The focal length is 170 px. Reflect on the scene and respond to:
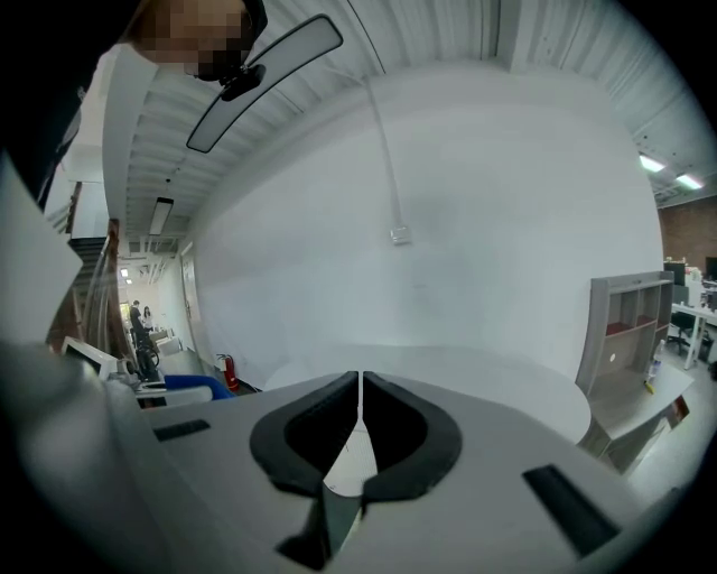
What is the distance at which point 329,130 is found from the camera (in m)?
0.89

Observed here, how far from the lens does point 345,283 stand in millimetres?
960

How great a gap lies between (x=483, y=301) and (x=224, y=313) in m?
2.31

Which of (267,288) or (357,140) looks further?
(267,288)

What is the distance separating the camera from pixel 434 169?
2.311 ft

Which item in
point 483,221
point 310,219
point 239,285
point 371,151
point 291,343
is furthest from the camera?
point 239,285

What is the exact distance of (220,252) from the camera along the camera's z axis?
1533mm

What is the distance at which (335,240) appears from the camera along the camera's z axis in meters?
0.96

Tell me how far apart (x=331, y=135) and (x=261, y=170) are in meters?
0.71

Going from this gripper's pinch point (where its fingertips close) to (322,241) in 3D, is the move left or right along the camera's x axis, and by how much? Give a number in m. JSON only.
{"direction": "left", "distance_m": 0.220}

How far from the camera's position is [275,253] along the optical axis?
3.824 feet

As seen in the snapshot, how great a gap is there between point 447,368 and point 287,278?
1.14 metres

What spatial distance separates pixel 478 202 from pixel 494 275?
0.35m

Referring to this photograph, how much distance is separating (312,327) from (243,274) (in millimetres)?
869

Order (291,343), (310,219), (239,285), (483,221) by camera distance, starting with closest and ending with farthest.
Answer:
1. (483,221)
2. (310,219)
3. (291,343)
4. (239,285)

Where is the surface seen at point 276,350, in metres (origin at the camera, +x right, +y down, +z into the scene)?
(-0.695, 0.538, 1.278)

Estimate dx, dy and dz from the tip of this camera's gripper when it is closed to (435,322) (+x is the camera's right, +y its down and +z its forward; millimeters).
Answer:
(382, 128, 682)

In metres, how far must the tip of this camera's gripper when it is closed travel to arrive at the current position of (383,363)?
0.91

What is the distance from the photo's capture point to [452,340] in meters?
0.76

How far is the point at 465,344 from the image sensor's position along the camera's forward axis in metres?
0.73

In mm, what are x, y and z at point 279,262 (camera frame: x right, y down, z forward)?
(-580, -166, 1154)

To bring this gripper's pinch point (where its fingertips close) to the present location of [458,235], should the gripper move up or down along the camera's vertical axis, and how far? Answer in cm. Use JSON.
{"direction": "up", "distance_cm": 28.5}

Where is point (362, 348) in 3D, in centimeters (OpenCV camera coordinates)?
(1.6, 36.6, 95.8)

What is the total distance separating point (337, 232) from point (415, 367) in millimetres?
867

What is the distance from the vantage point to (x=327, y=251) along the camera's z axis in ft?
3.23

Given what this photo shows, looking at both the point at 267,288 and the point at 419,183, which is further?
the point at 267,288

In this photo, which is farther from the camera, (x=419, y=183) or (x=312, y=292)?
(x=312, y=292)
